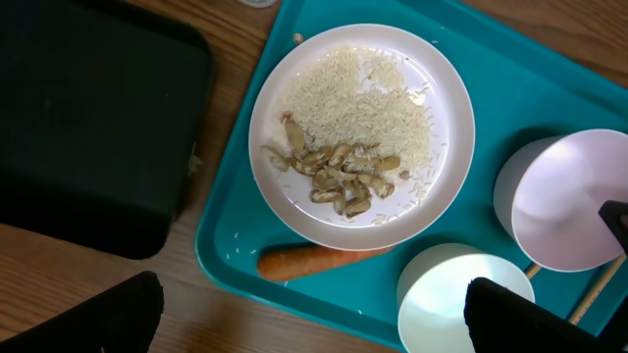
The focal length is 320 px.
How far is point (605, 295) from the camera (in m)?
0.320
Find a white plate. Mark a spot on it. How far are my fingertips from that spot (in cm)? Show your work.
Where the fingertips would meet: at (311, 290), depth ~ 9.5 cm
White plate: at (312, 220), depth ~ 28.6 cm
Forward = object depth - fingertip depth = 28.6 - 9.5 = 19.1 cm
Right of the fingertips ~ -0.1 cm
Down from the fingertips ~ 0.4 cm
Straight-line distance = sqrt(forward**2 + right**2 + down**2) = sqrt(19.1**2 + (-0.1)**2 + 0.4**2) = 19.1 cm
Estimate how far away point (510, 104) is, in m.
0.280
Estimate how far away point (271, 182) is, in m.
0.276
